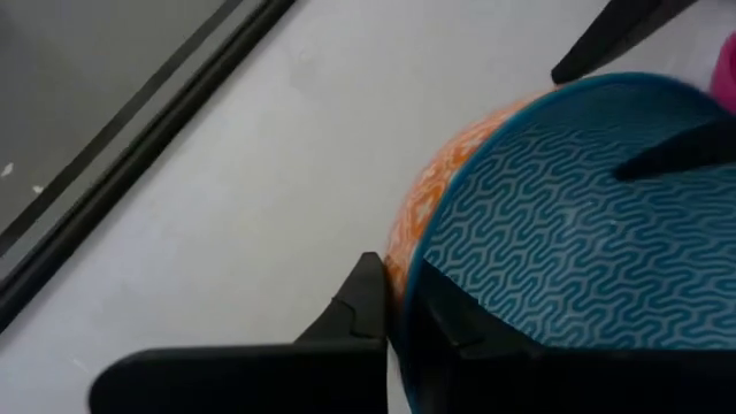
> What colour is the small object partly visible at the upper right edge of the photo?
It is bright pink.
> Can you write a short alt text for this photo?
A robot's black gripper is at the rim of a patterned bowl above a pale surface.
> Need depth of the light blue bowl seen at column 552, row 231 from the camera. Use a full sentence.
The light blue bowl seen at column 552, row 231 has a depth from the camera of 12.9 cm.
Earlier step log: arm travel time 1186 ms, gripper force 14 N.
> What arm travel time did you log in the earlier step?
1186 ms
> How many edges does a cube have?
12 edges
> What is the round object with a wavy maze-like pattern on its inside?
A bowl
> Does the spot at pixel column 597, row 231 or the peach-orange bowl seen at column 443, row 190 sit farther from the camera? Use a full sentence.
Seen from the camera, of the spot at pixel column 597, row 231 and the peach-orange bowl seen at column 443, row 190 the further one is the spot at pixel column 597, row 231.
